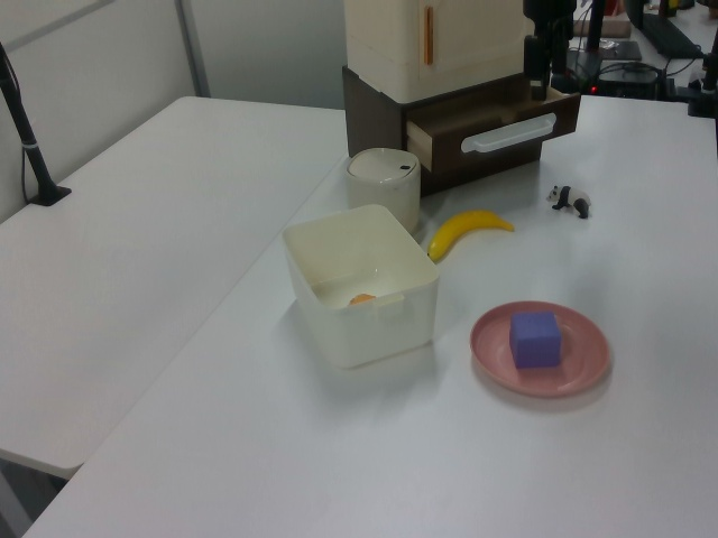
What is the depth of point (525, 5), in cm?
97.1
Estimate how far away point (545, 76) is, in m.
0.99
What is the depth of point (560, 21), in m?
1.00
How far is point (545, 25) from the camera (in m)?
0.96
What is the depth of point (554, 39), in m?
0.98
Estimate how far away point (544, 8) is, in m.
0.95
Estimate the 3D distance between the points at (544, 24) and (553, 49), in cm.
4.1
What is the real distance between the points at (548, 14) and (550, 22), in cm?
1.8
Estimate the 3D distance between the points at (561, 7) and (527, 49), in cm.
7.0
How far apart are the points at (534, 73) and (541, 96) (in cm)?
4.6
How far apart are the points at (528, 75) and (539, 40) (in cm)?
5.2
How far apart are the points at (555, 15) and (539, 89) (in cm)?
10.5
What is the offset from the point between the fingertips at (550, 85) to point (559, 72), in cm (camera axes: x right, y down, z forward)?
2.1, -2.8, 2.5
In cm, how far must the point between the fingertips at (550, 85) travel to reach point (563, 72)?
4.4
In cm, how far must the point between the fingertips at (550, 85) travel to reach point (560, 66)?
4.5
